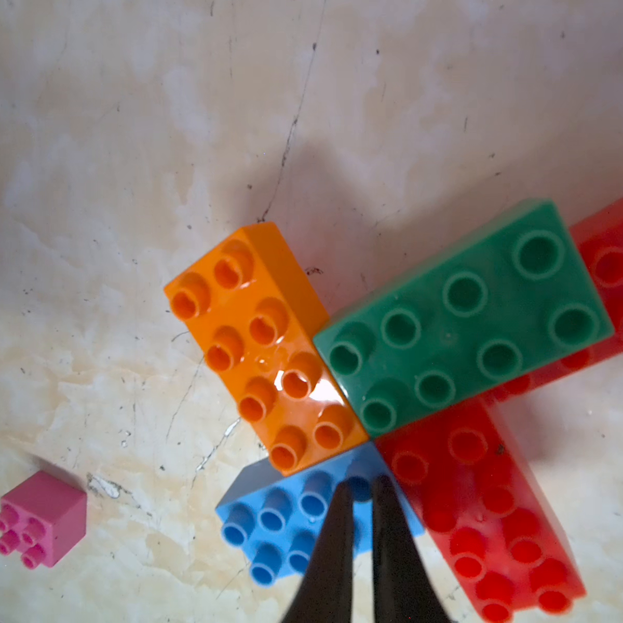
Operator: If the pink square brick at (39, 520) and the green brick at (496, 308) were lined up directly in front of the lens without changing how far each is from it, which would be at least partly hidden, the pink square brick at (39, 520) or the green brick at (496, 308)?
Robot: The pink square brick.
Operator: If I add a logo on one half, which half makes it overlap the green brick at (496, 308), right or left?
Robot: Right.
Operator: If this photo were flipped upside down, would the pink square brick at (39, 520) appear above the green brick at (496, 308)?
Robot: Yes.
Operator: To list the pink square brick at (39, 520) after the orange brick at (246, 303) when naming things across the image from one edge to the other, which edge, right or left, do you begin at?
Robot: Right.
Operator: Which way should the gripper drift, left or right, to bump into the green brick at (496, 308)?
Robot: Right.
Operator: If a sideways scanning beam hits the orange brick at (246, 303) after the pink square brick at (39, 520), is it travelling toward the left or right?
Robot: Right.
